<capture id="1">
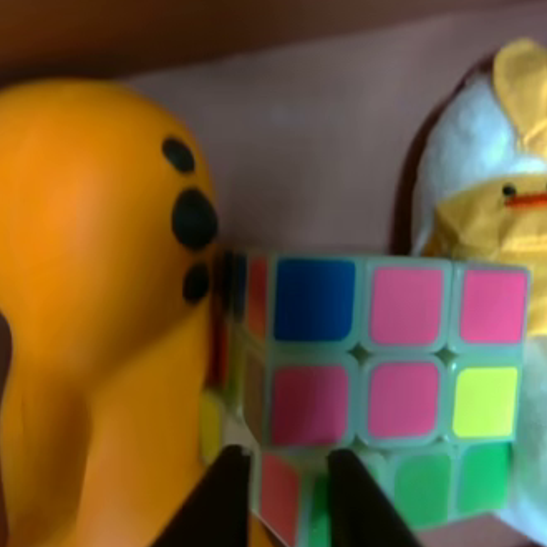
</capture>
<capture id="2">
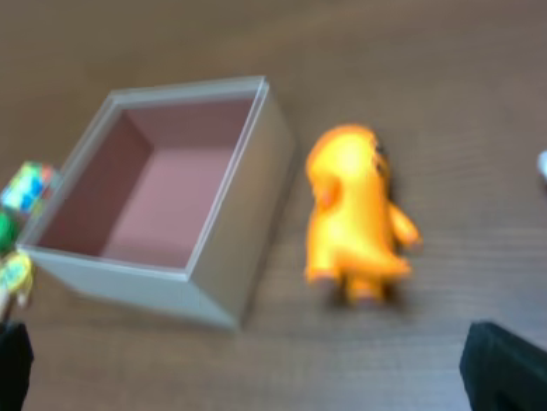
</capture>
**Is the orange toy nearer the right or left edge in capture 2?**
right

